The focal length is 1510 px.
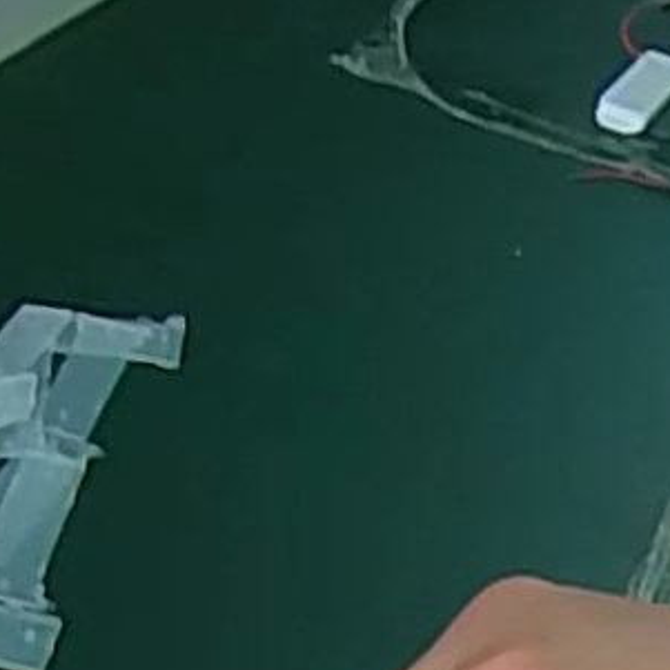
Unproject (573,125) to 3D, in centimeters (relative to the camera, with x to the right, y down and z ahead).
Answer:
(9.2, -8.1, 57.7)

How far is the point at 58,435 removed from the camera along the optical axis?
0.407m

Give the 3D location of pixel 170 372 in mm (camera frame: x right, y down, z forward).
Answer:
(-48, 11, 441)

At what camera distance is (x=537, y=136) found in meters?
0.566

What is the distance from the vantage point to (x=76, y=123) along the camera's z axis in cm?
54.5

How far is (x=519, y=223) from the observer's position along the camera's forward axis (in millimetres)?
521

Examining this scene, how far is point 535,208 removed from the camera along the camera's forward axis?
531 mm

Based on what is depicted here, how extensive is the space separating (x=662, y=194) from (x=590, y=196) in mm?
27

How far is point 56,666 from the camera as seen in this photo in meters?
0.356

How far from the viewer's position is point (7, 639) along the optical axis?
1.166 ft

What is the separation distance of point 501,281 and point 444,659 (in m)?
0.264

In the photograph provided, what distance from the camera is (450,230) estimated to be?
523 millimetres

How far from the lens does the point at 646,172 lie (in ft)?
1.820

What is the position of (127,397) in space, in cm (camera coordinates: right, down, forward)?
(-6.0, 1.8, 43.4)
